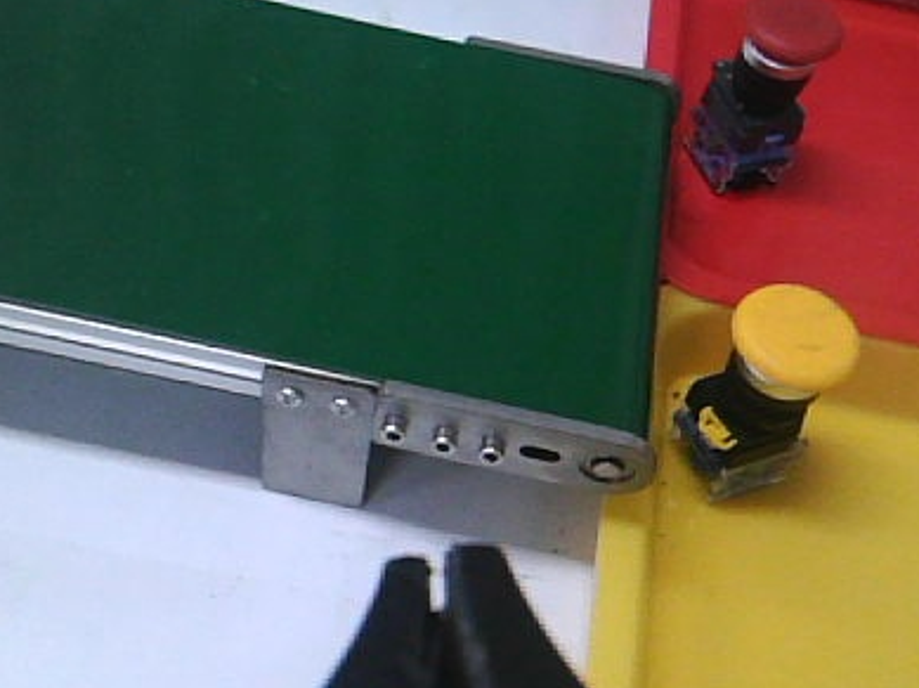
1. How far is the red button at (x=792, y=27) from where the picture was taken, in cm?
42.9 cm, roughly.
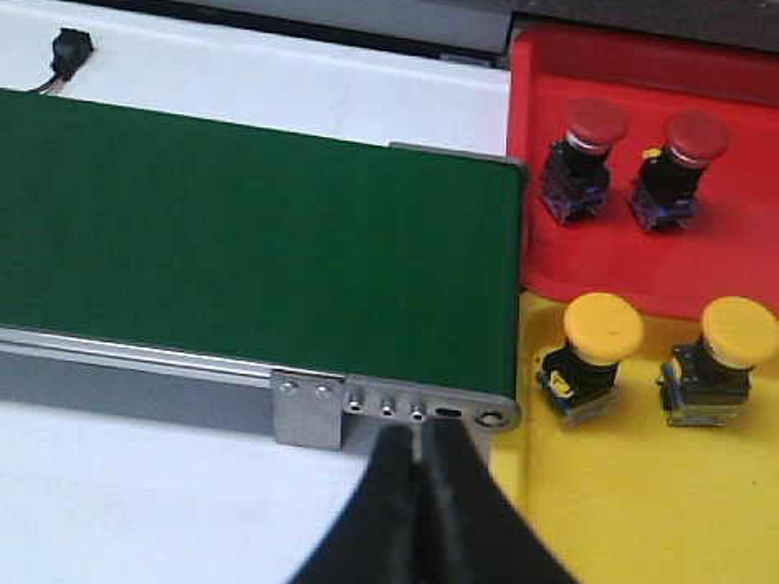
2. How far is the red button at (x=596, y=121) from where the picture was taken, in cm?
47.1 cm, roughly.
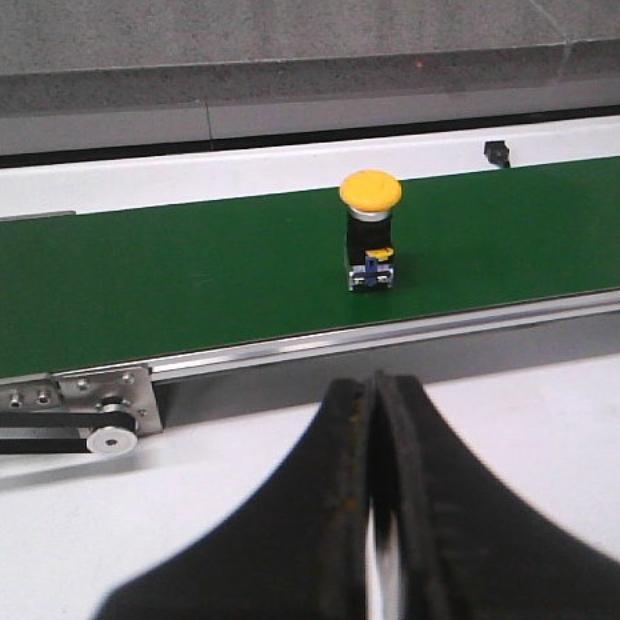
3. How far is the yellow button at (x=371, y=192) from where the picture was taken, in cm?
38.9 cm, roughly.
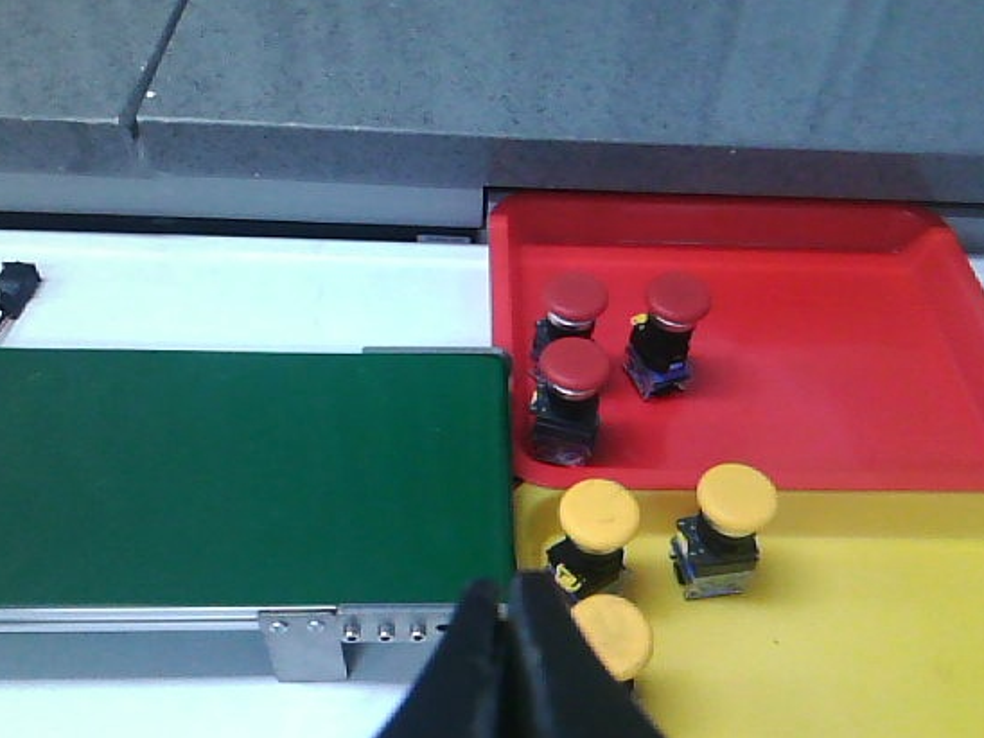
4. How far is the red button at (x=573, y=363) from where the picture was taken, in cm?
46.2 cm, roughly.
